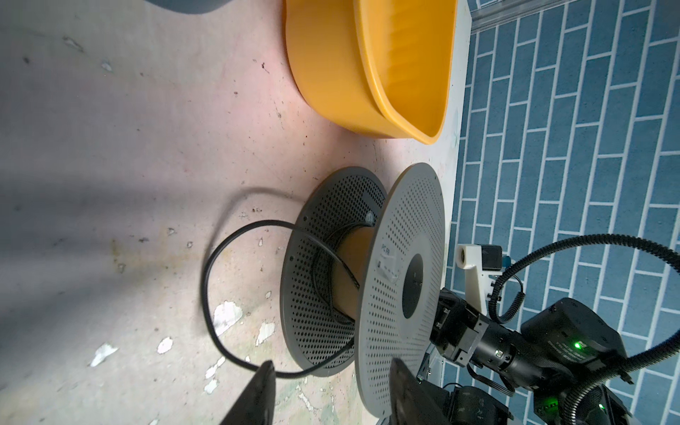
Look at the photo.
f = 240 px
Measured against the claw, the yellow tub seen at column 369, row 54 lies right.
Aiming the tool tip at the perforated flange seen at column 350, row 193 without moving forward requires 2.2 centimetres to the right and 1.4 centimetres up.
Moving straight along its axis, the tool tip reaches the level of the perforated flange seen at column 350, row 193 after 16.2 centimetres.
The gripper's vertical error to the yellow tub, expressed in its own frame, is 10.8 centimetres up.
